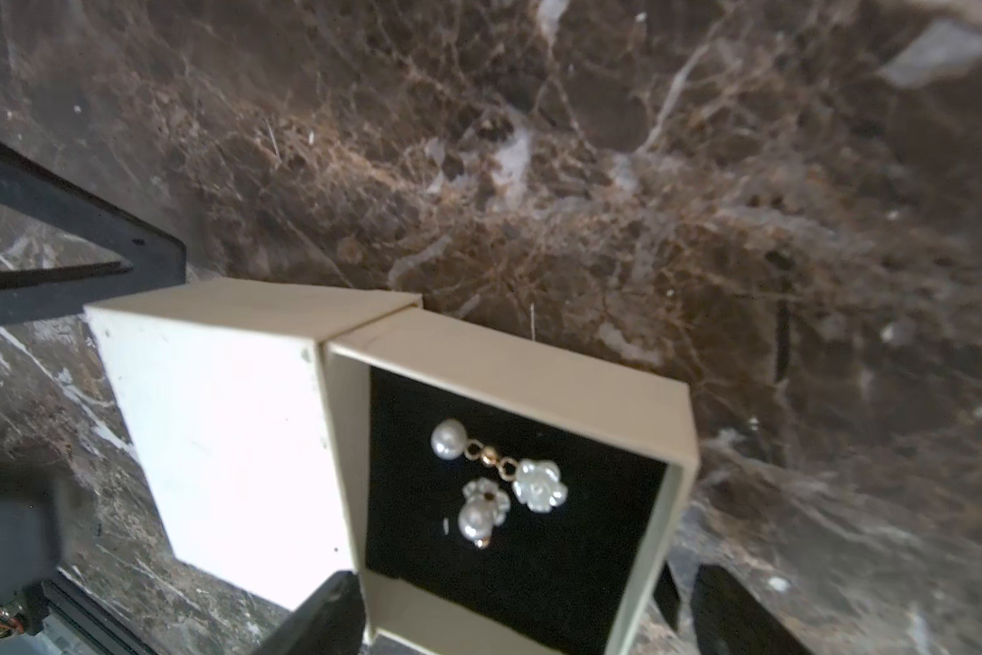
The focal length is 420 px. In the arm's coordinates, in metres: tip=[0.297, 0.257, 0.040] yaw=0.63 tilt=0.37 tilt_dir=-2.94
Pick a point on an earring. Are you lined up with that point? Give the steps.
Earring: at (536, 476)
Where the gripper would land: (563, 510)
Offset right in the picture ~ -0.001 m
Offset up in the picture ~ 0.026 m
Picture right, in the arm's axes = (cos(yaw), sin(yaw)) = (cos(0.63), sin(0.63)) = (0.808, 0.589)
Picture up, in the arm's axes = (-sin(yaw), cos(yaw)) = (-0.589, 0.808)
Move = offset right * picture right + offset up * picture up = -0.001 * (0.808, 0.589) + 0.026 * (-0.589, 0.808) = (-0.016, 0.020) m
Goal = tip + move = (0.297, 0.257) + (-0.016, 0.020) = (0.281, 0.277) m
Distance to move = sqrt((-0.016)**2 + 0.020**2) = 0.026 m
Lined up (within 0.02 m)? 0.026 >= 0.02, so no
